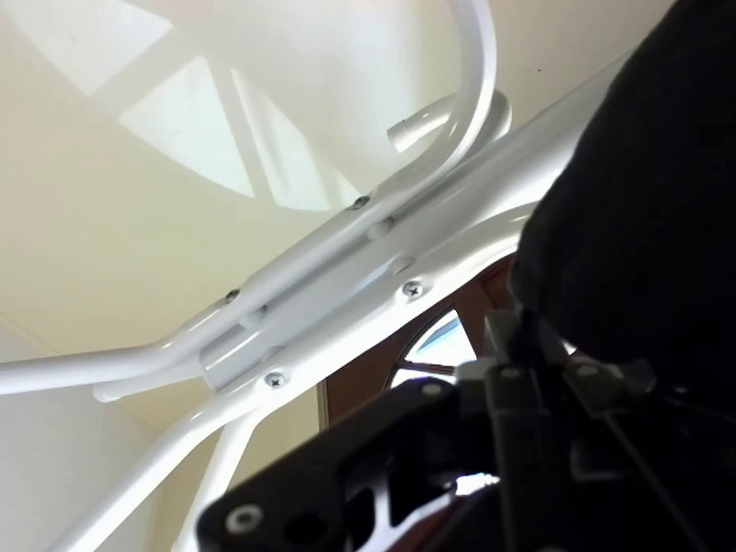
Comparing the spot at pixel x=392, y=391 with the spot at pixel x=103, y=29, the nearer to the camera is the spot at pixel x=392, y=391.
The photo places the spot at pixel x=425, y=31 at a depth of 1.50 m.
The spot at pixel x=232, y=269 has a depth from the camera of 1.76 m.
From the viewpoint of this photo, the spot at pixel x=162, y=169 is 1.56 m away.
The distance from the camera to the spot at pixel x=514, y=30 is 1.53 m.
Measured from the camera, the spot at pixel x=231, y=139 is 1.57 m away.
A string stretched from the spot at pixel x=162, y=169 to the spot at pixel x=103, y=29 would measure 0.35 m.
